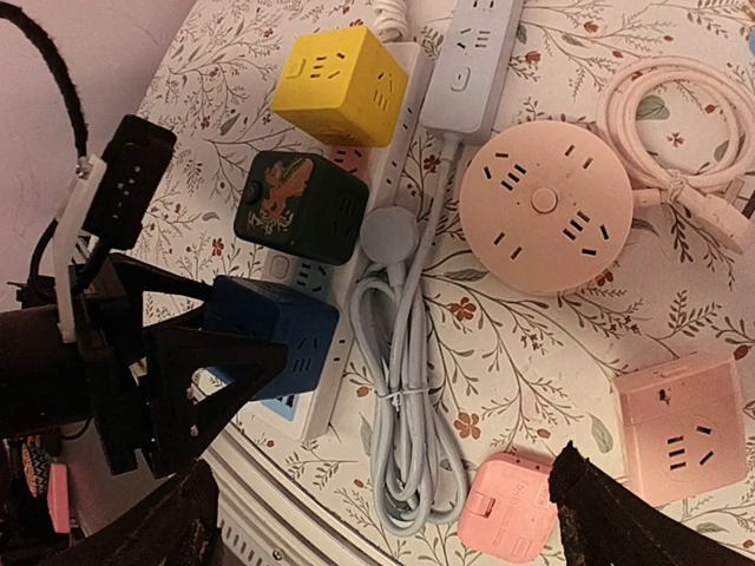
Q: After exchanging the two side halves of this picture, would the left half contain the round pink socket hub?
A: Yes
Q: Which is nearer the right edge of the frame, the round pink socket hub or the yellow cube adapter?
A: The round pink socket hub
